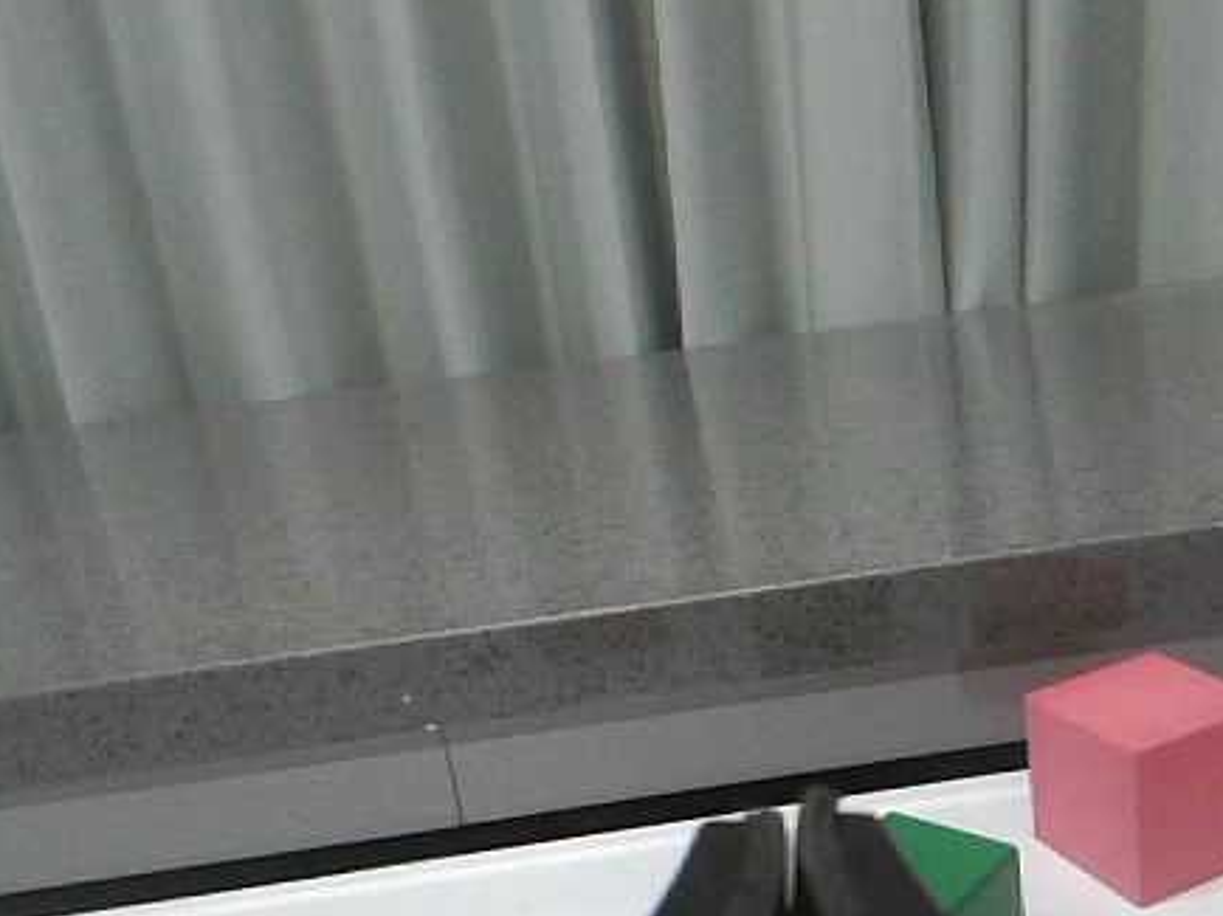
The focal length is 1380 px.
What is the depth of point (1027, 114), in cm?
110.2
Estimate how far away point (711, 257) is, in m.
1.12
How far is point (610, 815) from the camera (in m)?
0.58
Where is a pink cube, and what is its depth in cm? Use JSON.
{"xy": [1151, 748], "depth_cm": 45.6}
